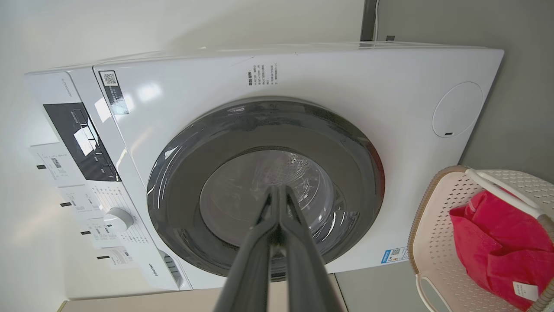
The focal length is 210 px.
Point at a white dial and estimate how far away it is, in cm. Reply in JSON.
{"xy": [118, 219], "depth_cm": 47.4}
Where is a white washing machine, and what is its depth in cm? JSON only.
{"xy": [337, 119], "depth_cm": 36.0}
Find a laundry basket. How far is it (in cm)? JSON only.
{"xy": [458, 182], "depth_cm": 41.4}
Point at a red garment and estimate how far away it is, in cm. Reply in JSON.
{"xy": [504, 248], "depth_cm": 35.5}
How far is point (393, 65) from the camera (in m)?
0.37
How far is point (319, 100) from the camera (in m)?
0.38
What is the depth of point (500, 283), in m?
0.35
